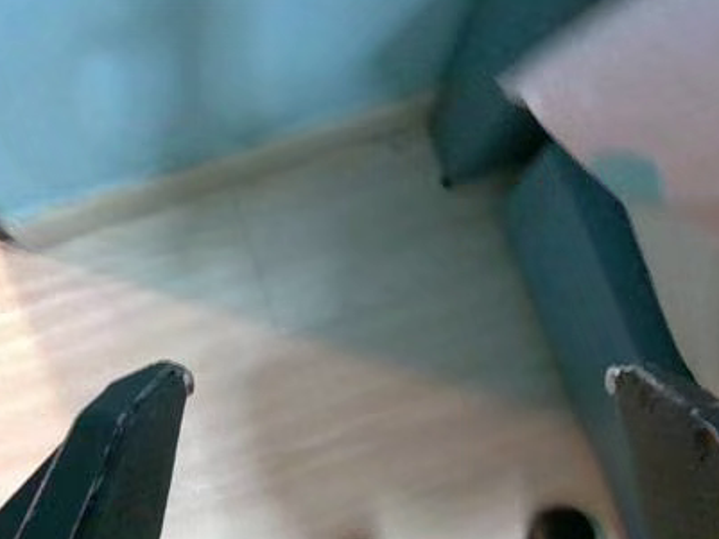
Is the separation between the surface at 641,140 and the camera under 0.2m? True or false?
False
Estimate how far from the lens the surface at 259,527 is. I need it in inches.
Roughly 25.8in.
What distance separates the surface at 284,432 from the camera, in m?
Estimated at 0.678m.
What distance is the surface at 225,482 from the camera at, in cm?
The camera is 66.3cm from the surface at 225,482.
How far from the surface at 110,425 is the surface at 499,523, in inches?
Around 25.2in.
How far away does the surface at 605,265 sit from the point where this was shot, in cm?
I'd say 50.4cm.
